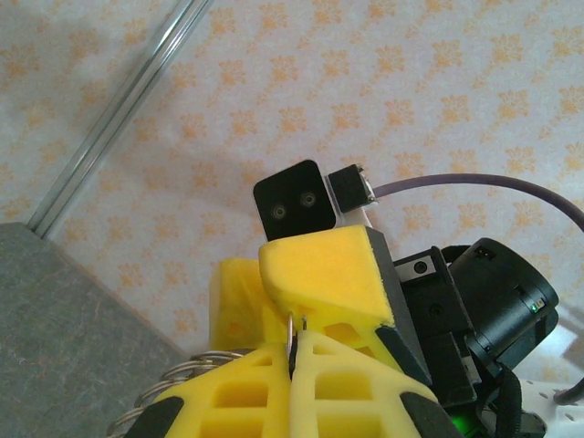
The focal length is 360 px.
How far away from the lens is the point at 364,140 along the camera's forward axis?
0.644 m

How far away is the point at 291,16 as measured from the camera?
64.1 cm

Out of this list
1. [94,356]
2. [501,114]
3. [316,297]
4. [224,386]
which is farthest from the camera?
[501,114]

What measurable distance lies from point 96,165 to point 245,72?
0.339 metres

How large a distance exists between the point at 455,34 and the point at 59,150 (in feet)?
2.364

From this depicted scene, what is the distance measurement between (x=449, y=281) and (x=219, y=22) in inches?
26.03

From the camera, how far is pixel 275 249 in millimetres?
100

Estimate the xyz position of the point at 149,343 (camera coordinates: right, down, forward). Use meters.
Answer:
(-0.243, 0.217, 0.626)

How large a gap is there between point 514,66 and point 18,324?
0.861 meters

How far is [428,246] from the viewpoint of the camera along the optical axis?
64.6cm

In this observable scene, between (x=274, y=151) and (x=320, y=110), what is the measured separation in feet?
0.367

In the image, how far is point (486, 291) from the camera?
20.7cm

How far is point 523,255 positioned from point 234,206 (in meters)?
0.528

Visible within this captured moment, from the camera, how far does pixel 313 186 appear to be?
7.58 inches

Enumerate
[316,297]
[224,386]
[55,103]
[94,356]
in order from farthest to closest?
[55,103]
[94,356]
[316,297]
[224,386]

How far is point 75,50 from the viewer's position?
0.522m

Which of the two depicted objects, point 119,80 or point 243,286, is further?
point 119,80

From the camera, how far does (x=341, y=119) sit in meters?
0.646

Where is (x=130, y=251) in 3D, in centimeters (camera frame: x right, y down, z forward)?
(-30.9, 6.2, 70.5)

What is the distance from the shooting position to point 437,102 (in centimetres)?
62.5

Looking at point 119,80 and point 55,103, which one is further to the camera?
point 119,80

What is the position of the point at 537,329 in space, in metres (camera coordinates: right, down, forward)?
(0.149, 0.066, 0.212)

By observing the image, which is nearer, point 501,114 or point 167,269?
point 501,114
